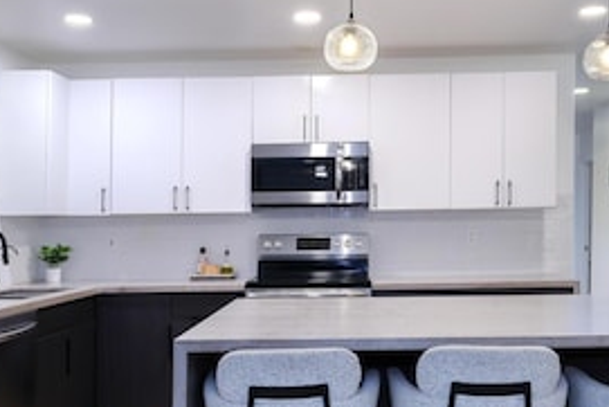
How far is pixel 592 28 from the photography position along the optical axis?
167 inches

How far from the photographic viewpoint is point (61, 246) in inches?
198

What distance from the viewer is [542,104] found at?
14.8ft

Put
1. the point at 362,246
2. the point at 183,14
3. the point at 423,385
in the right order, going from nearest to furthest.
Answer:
the point at 423,385 → the point at 183,14 → the point at 362,246

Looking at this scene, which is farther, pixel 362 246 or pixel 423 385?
pixel 362 246

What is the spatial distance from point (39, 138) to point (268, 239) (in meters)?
1.61

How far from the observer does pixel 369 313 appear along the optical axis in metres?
2.60

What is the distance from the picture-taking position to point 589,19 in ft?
13.3

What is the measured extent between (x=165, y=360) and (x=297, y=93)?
1.93 metres

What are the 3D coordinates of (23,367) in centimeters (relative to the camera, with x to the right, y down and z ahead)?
(-136, 81, 351)

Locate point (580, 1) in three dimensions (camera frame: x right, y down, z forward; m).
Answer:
(1.52, -1.10, 3.76)

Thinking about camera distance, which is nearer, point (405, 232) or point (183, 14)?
point (183, 14)

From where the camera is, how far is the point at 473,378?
1985 mm

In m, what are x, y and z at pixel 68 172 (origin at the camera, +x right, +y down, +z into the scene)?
(-1.57, -0.20, 4.86)

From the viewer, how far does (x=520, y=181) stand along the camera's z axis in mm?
4529

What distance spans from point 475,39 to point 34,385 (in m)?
3.30

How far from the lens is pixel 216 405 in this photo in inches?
81.9

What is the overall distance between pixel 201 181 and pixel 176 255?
2.16 feet

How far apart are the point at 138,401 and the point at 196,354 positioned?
2366mm

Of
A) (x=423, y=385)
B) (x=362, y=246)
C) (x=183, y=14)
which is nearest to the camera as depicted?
(x=423, y=385)

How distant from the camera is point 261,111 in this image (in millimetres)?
4720

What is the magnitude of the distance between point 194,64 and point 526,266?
277 cm

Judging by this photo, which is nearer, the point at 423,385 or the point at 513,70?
the point at 423,385
